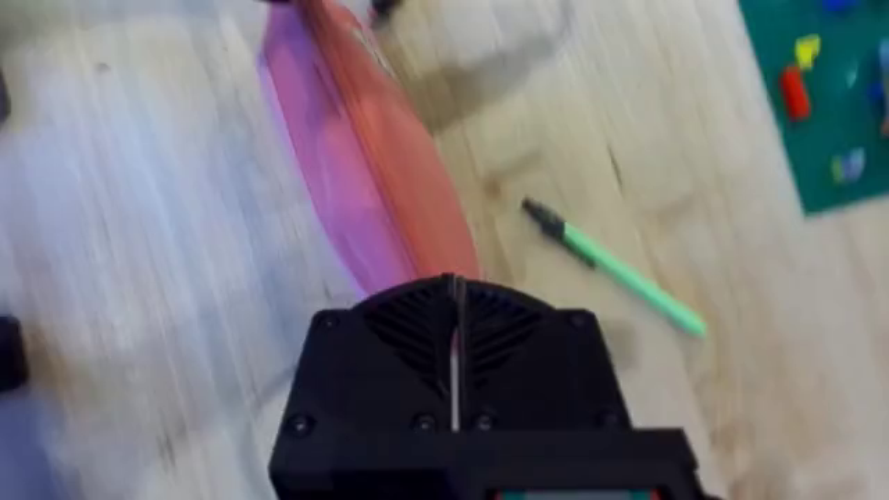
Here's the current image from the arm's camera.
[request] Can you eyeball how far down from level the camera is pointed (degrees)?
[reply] 87 degrees
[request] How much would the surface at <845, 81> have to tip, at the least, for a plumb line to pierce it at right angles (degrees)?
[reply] 3 degrees
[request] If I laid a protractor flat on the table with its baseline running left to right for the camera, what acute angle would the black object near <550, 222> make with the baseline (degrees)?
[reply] 39 degrees
